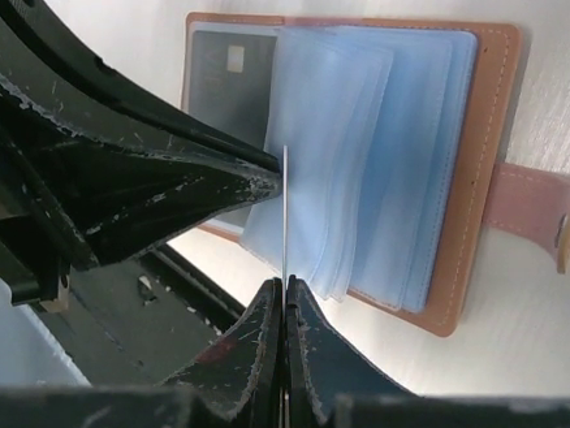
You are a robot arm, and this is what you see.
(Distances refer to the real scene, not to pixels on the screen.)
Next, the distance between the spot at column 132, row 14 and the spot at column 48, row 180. 0.162 meters.
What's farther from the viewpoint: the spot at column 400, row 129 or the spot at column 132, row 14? The spot at column 132, row 14.
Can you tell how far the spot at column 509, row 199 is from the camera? 0.158 meters.
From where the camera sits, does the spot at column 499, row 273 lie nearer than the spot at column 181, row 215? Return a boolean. True
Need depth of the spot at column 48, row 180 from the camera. 0.163 meters.
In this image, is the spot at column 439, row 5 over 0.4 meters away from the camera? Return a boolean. False
